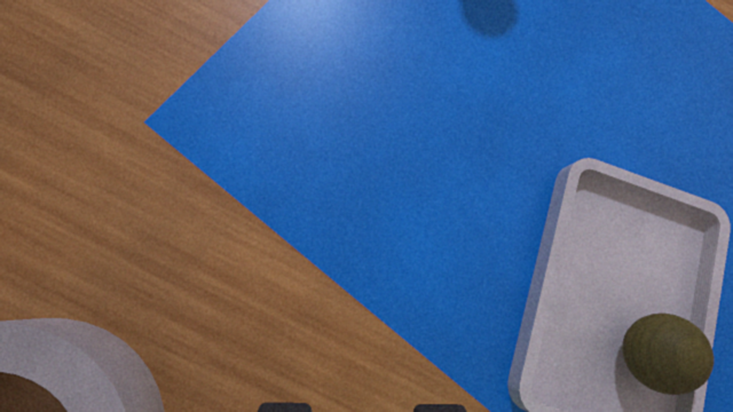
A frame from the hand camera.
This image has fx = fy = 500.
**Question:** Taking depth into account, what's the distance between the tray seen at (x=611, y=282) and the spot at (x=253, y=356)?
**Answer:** 197 mm

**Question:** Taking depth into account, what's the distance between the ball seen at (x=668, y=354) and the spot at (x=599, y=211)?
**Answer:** 84 mm

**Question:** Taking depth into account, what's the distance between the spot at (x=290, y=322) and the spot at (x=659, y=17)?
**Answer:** 296 mm

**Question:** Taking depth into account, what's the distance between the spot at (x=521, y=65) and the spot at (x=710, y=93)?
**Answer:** 125 mm

